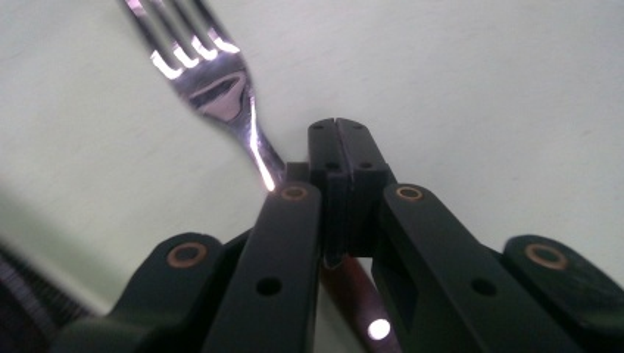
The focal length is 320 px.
Question: Report the depth value at the spot at (111, 200). (Unit: metres) No need to be exact. Answer in JSON.
Answer: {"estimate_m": 0.10}

Question: What's the distance to the fork at (221, 88) from the camera position (metres)? No need to be exact. Answer in JSON.
Answer: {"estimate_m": 0.10}

Question: How far into the scene is the spot at (83, 230), counting from the camera (metres)? No need to be exact. Answer in JSON.
Answer: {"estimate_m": 0.10}

Question: What is the depth value of the spot at (392, 128) (metres)? No need to be exact. Answer in JSON.
Answer: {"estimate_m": 0.11}

Question: Which is farther from the spot the photo was taken from, the spot at (585, 215) or the spot at (106, 328)? Answer in JSON.
Answer: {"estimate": "spot at (585, 215)"}

Question: Give the depth of the spot at (451, 206) relative to the camera. (Unit: metres) No need to be exact. Answer in JSON.
Answer: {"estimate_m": 0.11}

Question: Depth to the spot at (523, 227), please. (Unit: metres) No need to be exact. Answer in JSON.
Answer: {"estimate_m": 0.12}

